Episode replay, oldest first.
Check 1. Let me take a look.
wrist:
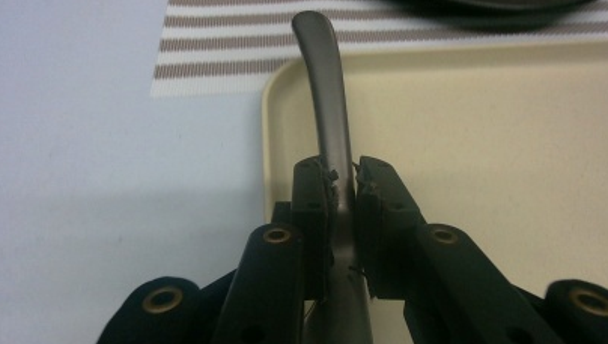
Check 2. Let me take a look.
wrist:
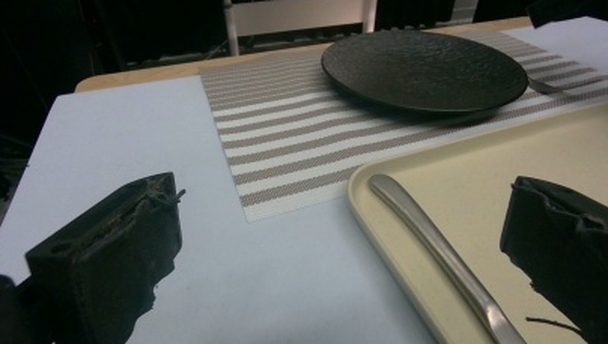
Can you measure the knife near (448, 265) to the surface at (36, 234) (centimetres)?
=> 24.8 centimeters
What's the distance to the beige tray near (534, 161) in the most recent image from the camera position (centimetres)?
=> 24.7 centimeters
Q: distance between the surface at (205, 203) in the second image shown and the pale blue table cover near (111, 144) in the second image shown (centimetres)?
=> 11.9 centimeters
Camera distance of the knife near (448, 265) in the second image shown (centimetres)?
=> 17.5 centimeters
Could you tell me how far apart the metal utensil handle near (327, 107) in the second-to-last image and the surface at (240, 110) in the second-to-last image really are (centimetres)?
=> 6.7 centimeters
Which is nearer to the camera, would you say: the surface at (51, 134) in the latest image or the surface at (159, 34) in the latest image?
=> the surface at (51, 134) in the latest image
